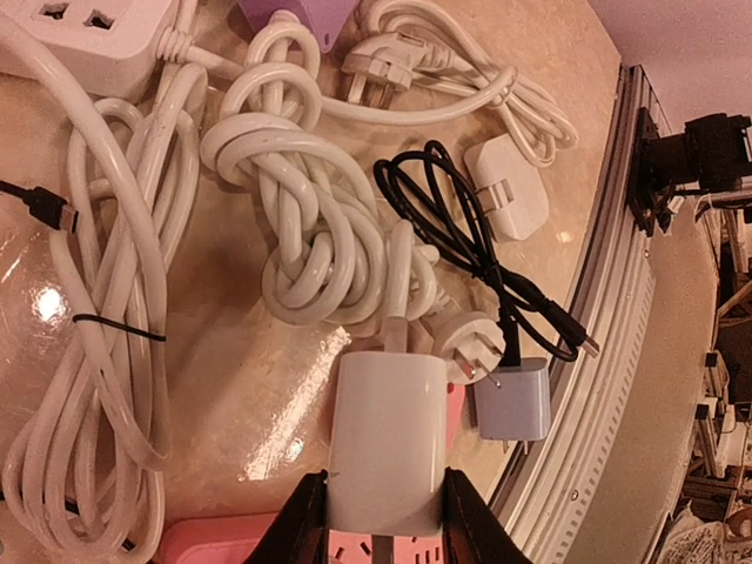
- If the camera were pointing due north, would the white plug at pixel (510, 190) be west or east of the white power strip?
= east
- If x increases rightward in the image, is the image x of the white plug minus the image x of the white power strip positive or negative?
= positive
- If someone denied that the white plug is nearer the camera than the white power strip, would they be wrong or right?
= right
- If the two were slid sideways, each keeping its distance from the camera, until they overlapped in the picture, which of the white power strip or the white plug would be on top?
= the white power strip
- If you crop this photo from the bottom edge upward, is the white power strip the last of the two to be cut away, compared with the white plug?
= yes
